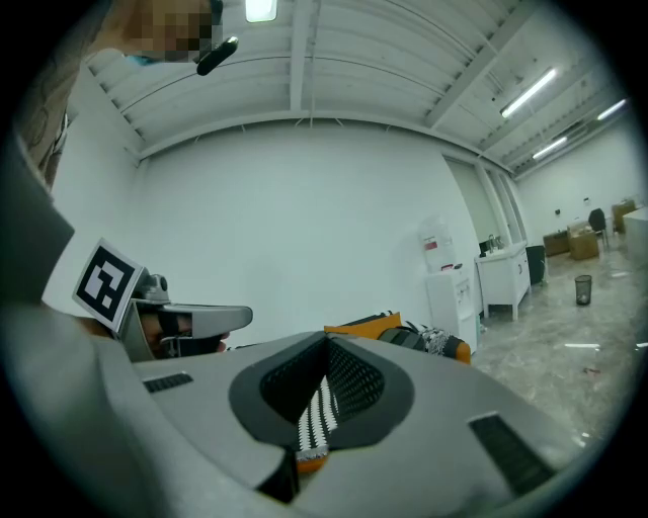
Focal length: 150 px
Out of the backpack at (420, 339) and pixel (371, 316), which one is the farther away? Pixel (371, 316).
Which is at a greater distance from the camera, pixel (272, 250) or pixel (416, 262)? Pixel (416, 262).
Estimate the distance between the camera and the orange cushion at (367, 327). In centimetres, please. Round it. Roughly 95cm.
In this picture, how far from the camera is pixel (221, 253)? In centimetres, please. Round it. Roughly 108cm.
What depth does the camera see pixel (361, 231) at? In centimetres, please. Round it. Roughly 130cm.
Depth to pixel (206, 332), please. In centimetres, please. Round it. Roughly 11cm.
